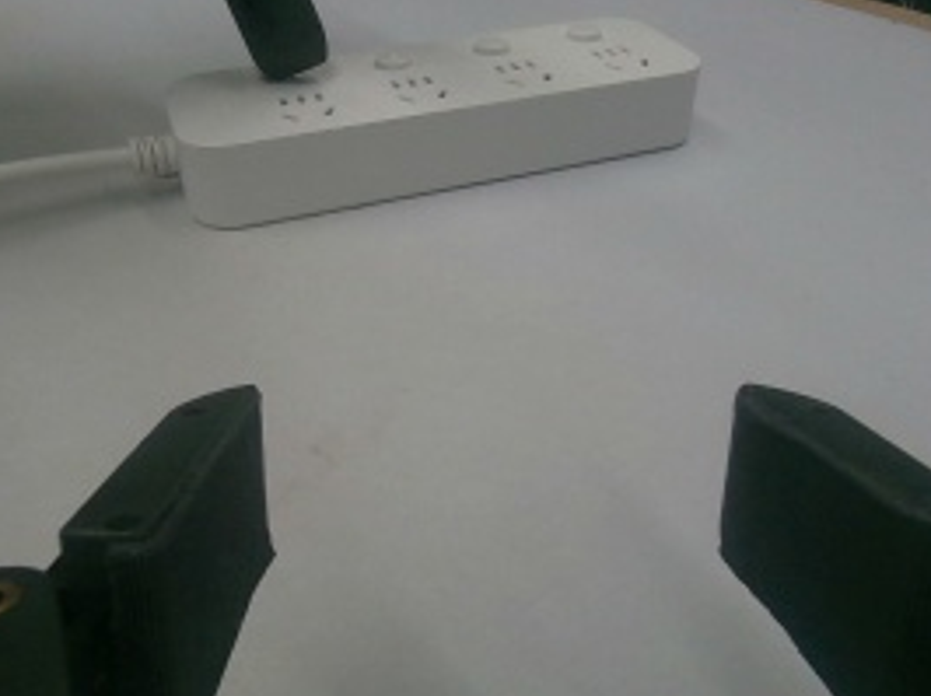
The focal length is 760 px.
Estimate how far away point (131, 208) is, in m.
0.274
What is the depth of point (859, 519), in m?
0.078
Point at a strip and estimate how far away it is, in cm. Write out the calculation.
Pixel: (446, 110)
Edge pixels: (185, 156), (694, 81)
Size in pixels = √((694 - 185)² + (156 - 81)²) = 514 px
Real size ≈ 19.0 cm
Distance = focal length × real size / size in pixels = 760 × 19.0 / 514 = 28.1 cm
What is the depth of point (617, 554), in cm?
16.4
